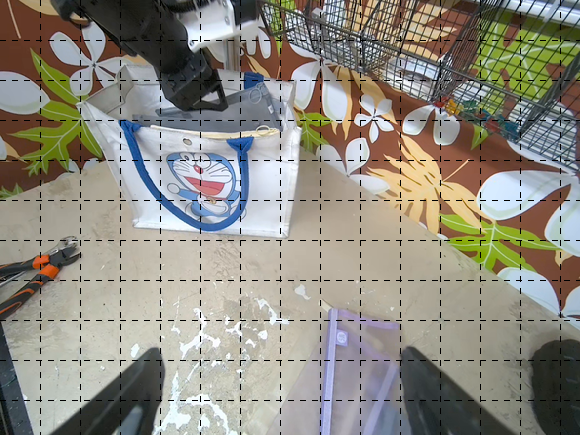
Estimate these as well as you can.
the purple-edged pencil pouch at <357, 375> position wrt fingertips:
0.11 meters to the right; 0.28 meters down; 0.18 meters forward.
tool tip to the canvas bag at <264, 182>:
0.35 meters.
